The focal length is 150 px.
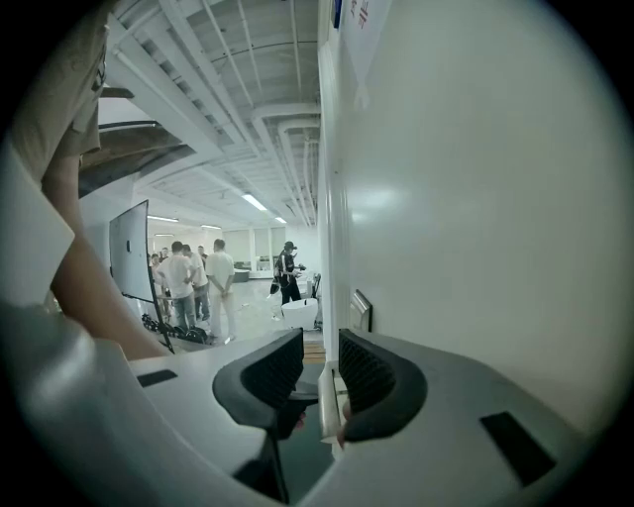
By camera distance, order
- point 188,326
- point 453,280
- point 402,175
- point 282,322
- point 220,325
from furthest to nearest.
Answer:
point 282,322
point 220,325
point 188,326
point 402,175
point 453,280

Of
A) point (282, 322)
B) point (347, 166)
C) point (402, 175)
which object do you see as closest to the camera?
point (402, 175)

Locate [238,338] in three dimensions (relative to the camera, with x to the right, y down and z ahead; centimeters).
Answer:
(-141.5, 140.6, 219.6)

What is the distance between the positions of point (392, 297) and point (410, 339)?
0.04 m

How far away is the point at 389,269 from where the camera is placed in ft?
0.43

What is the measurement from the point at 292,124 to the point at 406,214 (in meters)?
1.38

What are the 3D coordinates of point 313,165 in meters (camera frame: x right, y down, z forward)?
(-0.099, -1.235, 1.862)

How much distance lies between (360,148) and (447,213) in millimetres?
176

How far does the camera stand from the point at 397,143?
92mm

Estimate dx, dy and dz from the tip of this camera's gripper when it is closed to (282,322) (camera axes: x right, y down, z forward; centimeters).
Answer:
(-76.9, 129.8, 276.4)

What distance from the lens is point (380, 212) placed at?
0.466 feet

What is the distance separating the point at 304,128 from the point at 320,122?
15.5 cm

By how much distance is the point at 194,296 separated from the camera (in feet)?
6.75

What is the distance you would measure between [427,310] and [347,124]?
31.7 centimetres

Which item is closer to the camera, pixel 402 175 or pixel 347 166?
pixel 402 175

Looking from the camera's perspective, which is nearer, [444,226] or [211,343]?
[444,226]

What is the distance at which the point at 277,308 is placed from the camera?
3536 mm

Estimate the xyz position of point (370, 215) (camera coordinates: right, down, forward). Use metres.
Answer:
(0.060, -0.049, 0.171)

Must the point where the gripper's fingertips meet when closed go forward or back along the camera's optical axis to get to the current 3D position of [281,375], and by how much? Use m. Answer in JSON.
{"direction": "back", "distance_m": 0.029}

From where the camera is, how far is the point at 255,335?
2.35 meters

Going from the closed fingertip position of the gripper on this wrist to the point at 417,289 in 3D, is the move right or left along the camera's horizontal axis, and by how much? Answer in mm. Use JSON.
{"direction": "right", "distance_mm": 73}

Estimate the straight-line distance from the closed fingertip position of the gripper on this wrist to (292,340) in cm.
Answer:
1.9

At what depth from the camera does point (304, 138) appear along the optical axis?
1137 millimetres

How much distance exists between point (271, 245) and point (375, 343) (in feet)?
15.81

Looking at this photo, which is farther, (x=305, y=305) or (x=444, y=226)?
(x=305, y=305)

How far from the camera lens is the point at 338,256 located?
13.42 inches

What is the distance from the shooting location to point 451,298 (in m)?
0.06
